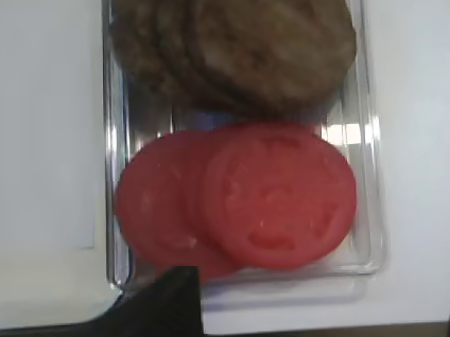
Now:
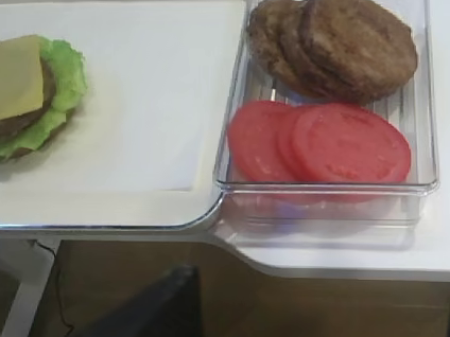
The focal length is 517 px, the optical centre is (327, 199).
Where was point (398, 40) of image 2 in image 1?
[327, 14]
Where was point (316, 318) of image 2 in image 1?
hidden
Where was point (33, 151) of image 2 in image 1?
out of view
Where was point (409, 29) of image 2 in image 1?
out of view
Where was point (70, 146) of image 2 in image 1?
out of view
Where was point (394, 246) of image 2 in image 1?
[343, 298]
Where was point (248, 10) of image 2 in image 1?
out of view
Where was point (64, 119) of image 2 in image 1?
out of view
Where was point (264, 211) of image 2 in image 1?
hidden
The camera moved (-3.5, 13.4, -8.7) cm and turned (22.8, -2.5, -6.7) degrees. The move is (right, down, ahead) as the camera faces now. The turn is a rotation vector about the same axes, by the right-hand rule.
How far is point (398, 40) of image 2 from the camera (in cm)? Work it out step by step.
Match in image 1: (327, 14)
Lens distortion: small
Corrected for the turn = (327, 14) rotated by (-22.8, 2.5, 6.7) degrees = (358, 229)
Shift in y = 229 - 40 = 189 px
Pixels from centre = 229 - 199 = 30 px
Depth = (focal length * move down - pixels from centre * move ahead) / shift = (517 * 13.4 - 30 * (-8.7)) / 189 = (6927.8 - (-261)) / 189 = 7188.8 / 189 = 38.0 cm
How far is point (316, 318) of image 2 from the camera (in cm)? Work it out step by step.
Match in image 1: hidden, so can't triangulate
Depth by eye: about 123.0 cm
